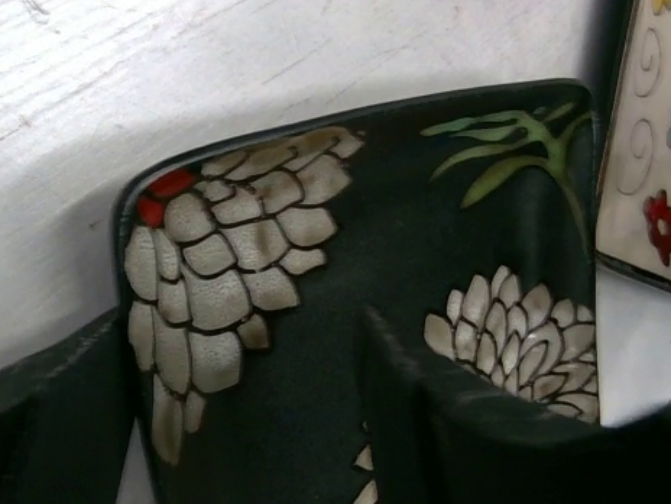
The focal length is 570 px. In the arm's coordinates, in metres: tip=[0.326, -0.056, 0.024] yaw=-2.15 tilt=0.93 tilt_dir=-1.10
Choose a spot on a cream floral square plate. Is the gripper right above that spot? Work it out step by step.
Cream floral square plate: pixel (670, 223)
Going straight down, the gripper lands at: (237, 311)
Offset right in the picture ≈ 0.265 m
Offset up in the picture ≈ 0.013 m
Picture right, in the arm's axes = (cos(yaw), sin(yaw)) = (cos(-2.15), sin(-2.15)) = (-0.547, -0.837)
Picture up, in the arm's axes = (-sin(yaw), cos(yaw)) = (0.837, -0.547)
Move = offset right * picture right + offset up * picture up = 0.265 * (-0.547, -0.837) + 0.013 * (0.837, -0.547) = (-0.134, -0.229) m
Target = tip + move = (0.326, -0.056) + (-0.134, -0.229) = (0.192, -0.285) m
Distance to move = sqrt((-0.134)^2 + (-0.229)^2) = 0.265 m
Lined up (within 0.02 m)? 0.265 >= 0.02, so no
